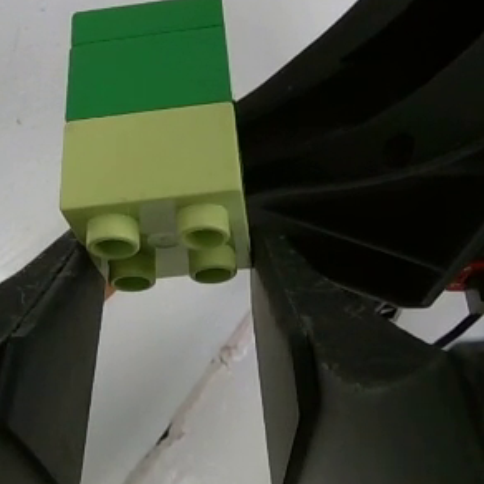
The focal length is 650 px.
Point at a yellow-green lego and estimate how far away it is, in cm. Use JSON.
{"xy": [153, 181], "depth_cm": 11.2}
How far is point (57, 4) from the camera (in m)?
0.317
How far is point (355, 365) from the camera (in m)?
0.070
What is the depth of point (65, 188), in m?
0.113
